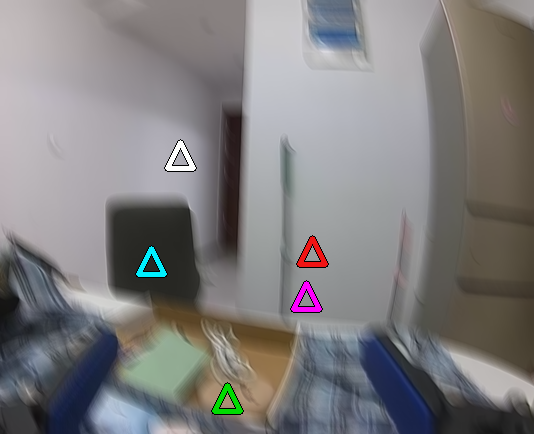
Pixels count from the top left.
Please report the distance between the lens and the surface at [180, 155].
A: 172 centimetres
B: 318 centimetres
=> B
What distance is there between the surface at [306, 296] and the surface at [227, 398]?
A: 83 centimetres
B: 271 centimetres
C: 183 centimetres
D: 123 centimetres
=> D
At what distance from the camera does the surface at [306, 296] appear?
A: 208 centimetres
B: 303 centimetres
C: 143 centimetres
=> C
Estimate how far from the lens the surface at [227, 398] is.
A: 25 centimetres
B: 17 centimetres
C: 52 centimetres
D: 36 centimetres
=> A
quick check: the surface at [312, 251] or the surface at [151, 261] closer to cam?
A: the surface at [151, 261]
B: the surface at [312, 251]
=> A
